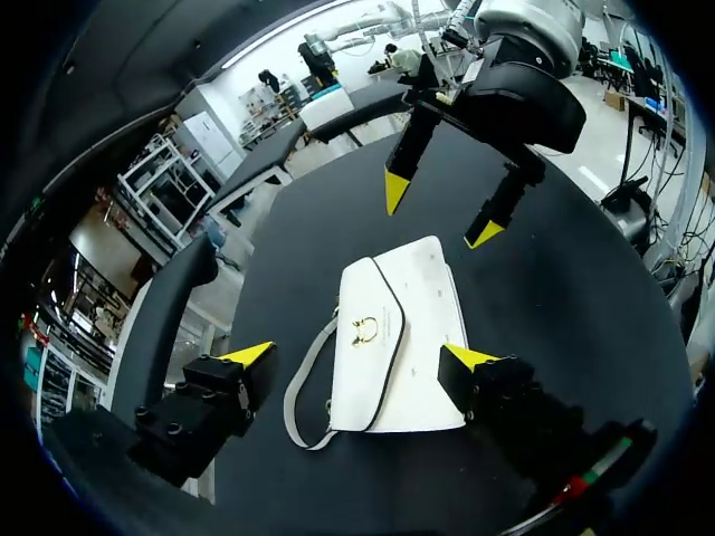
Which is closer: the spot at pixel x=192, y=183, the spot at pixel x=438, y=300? The spot at pixel x=438, y=300
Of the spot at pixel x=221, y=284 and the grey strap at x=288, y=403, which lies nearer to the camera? The grey strap at x=288, y=403
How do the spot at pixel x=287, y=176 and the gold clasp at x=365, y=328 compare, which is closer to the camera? The gold clasp at x=365, y=328
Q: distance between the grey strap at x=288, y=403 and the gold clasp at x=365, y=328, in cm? About 16.0 cm
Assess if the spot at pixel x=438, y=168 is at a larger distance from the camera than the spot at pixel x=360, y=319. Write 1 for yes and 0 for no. 1
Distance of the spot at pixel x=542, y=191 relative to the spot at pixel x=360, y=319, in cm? About 36.6 cm
